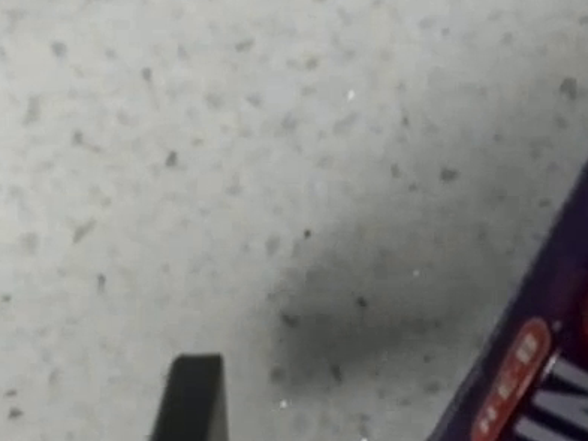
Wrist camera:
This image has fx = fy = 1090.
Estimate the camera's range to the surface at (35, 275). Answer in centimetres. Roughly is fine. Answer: ~18 centimetres.
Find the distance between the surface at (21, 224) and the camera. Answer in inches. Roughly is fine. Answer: ~7 inches.
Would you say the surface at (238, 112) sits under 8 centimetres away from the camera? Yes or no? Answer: No.
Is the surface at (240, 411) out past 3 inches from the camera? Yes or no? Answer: Yes.
